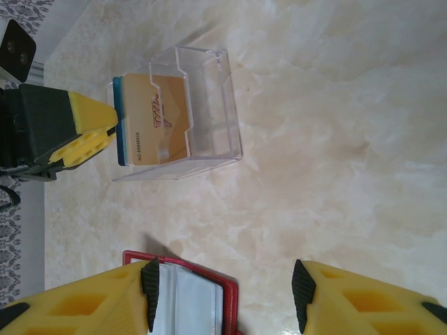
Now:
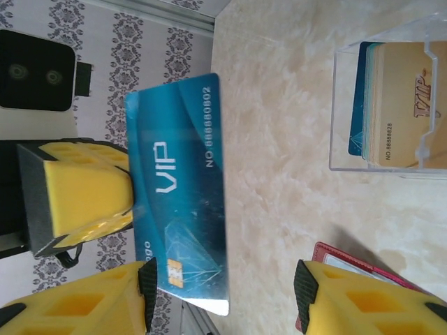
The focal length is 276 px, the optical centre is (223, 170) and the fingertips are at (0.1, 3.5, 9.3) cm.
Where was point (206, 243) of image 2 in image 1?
out of view
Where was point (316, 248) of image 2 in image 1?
[124, 257]
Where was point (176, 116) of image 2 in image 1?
out of view
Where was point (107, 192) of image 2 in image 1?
out of view
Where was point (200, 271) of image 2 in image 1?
out of view
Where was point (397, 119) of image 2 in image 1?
[142, 129]
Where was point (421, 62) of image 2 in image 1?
[153, 89]
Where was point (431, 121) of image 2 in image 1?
[162, 129]
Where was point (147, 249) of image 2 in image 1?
out of view
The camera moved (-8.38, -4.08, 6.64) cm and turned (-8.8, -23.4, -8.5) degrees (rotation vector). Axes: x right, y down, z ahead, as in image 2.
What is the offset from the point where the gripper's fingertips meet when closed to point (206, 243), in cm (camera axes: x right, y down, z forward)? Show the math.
Same point in image 1: out of view, so can't triangulate
Estimated depth ≈ 10.0 cm
Right of the camera = (x - centre x) × depth / focal length = (206 - 223) × 10.0 / 276 = -0.6 cm
Down from the camera = (y - centre y) × depth / focal length = (243 - 170) × 10.0 / 276 = 2.6 cm
From the fingertips = (right, down, depth) - fingertips = (-0.6, 2.6, 10.0) - (0.1, 3.5, 9.3) = (-0.7, -0.9, 0.7) cm
Between the fingers? maybe
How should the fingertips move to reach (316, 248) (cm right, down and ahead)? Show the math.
Same point in image 1: (124, 257)
Lens distortion: small
Corrected for the turn = (124, 257) rotated by (8.8, 23.4, 8.5) degrees = (234, 202)
Shift in x = 234 - 316 = -82 px
Pixels from centre = 234 - 223 = 11 px
Depth = (focal length × move right - pixels from centre × move ahead) / shift = (276 × (-8.38) - 11 × 6.64) / (-82) = (-2312.88 - 73.04) / (-82) = -2385.92 / (-82) = 29.1 cm
Right of the camera ≈ 9.9 cm
Down from the camera ≈ 8.3 cm
From the fingertips = (right, down, depth) - fingertips = (9.9, 8.3, 29.1) - (0.1, 3.5, 9.3) = (9.8, 4.8, 19.8) cm
Between the fingers? no
